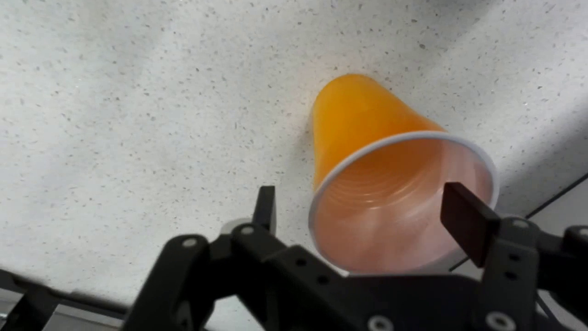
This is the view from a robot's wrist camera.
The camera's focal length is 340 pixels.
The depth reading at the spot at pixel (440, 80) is 9.9 in.
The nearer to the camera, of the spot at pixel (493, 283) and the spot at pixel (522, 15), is the spot at pixel (493, 283).
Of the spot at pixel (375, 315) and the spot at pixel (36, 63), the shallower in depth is the spot at pixel (375, 315).
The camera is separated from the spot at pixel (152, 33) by 8.5 in.
